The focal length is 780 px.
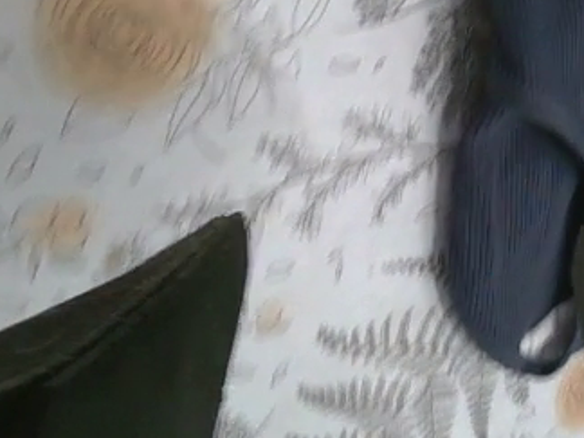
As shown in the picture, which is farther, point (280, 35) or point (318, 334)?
point (318, 334)

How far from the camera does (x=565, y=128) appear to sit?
231 mm

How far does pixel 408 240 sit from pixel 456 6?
0.075 meters

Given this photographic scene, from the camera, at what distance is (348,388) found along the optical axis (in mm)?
260

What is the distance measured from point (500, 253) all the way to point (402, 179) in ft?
0.147

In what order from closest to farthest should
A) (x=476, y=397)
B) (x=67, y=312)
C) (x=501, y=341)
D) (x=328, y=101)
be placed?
(x=67, y=312), (x=328, y=101), (x=501, y=341), (x=476, y=397)

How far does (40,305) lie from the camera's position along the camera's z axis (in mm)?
208

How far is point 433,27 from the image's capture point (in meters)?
0.223

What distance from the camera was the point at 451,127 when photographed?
23.9 cm

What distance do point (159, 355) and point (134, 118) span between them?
0.106m

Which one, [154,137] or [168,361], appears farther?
[154,137]

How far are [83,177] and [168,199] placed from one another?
2.2 cm

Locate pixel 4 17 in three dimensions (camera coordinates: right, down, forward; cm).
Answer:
(-6.2, -4.5, 18.0)

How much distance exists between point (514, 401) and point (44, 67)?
21.0cm

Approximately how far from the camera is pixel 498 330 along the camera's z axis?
263 millimetres

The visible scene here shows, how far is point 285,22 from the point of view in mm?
205

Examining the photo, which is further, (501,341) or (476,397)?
(476,397)

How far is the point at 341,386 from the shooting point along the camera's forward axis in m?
0.258

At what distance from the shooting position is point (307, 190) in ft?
0.743

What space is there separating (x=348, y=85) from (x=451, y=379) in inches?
4.72

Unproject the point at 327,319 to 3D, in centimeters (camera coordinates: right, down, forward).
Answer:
(1.2, 3.1, 24.6)

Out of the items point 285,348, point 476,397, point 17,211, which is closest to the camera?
point 17,211

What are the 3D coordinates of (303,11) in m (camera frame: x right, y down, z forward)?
(0.003, -0.056, 0.206)
